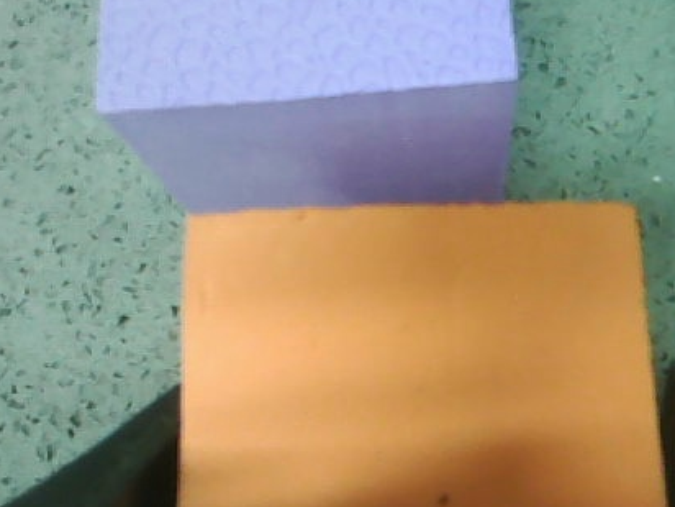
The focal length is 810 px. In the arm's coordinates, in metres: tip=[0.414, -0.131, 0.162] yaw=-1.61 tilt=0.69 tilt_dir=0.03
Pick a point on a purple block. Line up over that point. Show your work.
Purple block: at (310, 43)
Going straight down, the gripper lands at: (437, 477)
Gap right in the picture ≈ -0.019 m
Gap up in the picture ≈ 0.057 m
Picture right, in the arm's axes = (cos(yaw), sin(yaw)) = (cos(-1.61), sin(-1.61)) = (-0.039, -0.999)
Picture up, in the arm's axes = (-sin(yaw), cos(yaw)) = (0.999, -0.039)
Move = gap right * picture right + gap up * picture up = -0.019 * (-0.039, -0.999) + 0.057 * (0.999, -0.039) = (0.058, 0.017) m
Target = tip + move = (0.414, -0.131) + (0.058, 0.017) = (0.472, -0.114) m
Distance to move = sqrt(0.058^2 + 0.017^2) = 0.060 m
Already lined up (within 0.02 m)? 0.060 >= 0.02, so no
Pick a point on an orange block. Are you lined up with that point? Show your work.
Orange block: at (423, 489)
Going straight down, the gripper lands at: (437, 477)
Gap right in the picture ≈ -0.001 m
Gap up in the picture ≈ -0.003 m
Picture right, in the arm's axes = (cos(yaw), sin(yaw)) = (cos(-1.61), sin(-1.61)) = (-0.039, -0.999)
Picture up, in the arm's axes = (-sin(yaw), cos(yaw)) = (0.999, -0.039)
Move = gap right * picture right + gap up * picture up = -0.001 * (-0.039, -0.999) + (-0.003) * (0.999, -0.039) = (-0.003, 0.001) m
Target = tip + move = (0.414, -0.131) + (-0.003, 0.001) = (0.411, -0.130) m
Distance to move = sqrt((-0.003)^2 + 0.001^2) = 0.003 m
Lined up (within 0.02 m)? 0.003 < 0.02, so yes
